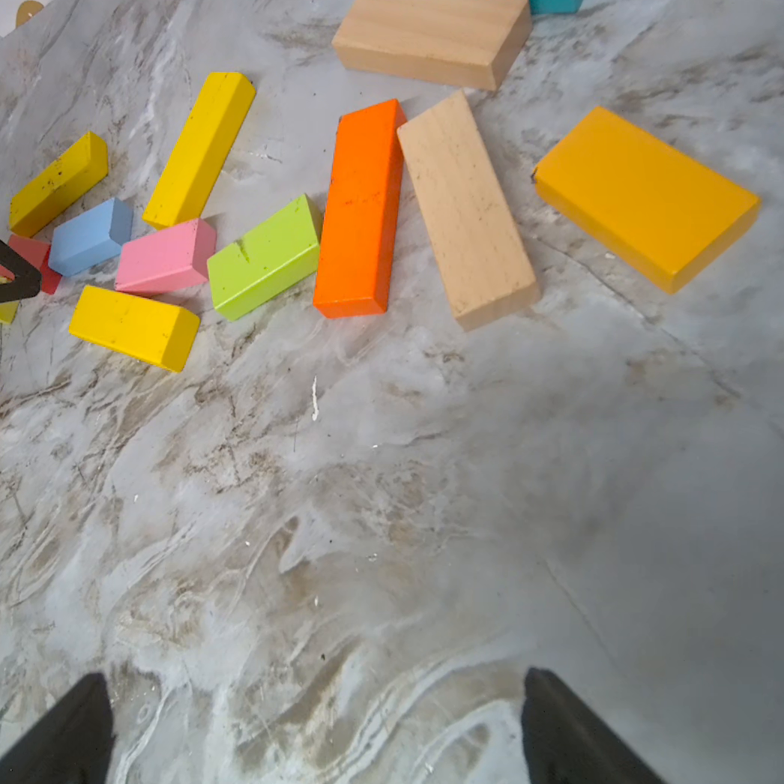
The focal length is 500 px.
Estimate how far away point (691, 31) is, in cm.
17.7
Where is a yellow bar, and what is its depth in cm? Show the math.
Location: (227, 94)
Edge pixels: (165, 227), (238, 73)
Size in pixels = sqrt((238 - 165)**2 + (227 - 73)**2) = 170 px
True size ~ 9.0 cm
Distance = focal length * true size / size in pixels = 500 * 9.0 / 170 = 26.5 cm
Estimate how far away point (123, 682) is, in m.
0.233
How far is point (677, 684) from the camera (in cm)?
13.6
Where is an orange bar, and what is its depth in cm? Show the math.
Location: (362, 210)
Edge pixels: (348, 316), (372, 106)
Size in pixels = sqrt((372 - 348)**2 + (316 - 106)**2) = 211 px
True size ~ 9.1 cm
Distance = focal length * true size / size in pixels = 500 * 9.1 / 211 = 21.6 cm
